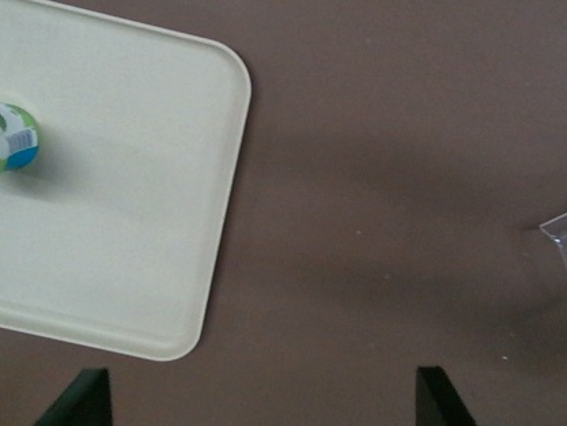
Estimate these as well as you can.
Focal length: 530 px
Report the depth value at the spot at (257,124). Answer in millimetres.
Estimated at 397 millimetres.
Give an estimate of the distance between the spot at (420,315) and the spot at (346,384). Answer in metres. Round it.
Straight line: 0.09 metres.
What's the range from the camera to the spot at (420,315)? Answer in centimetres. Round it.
It's about 44 centimetres away.
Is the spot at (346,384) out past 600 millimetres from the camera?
no
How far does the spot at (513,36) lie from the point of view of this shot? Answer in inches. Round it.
Depth: 14 inches.
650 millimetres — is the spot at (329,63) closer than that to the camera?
yes
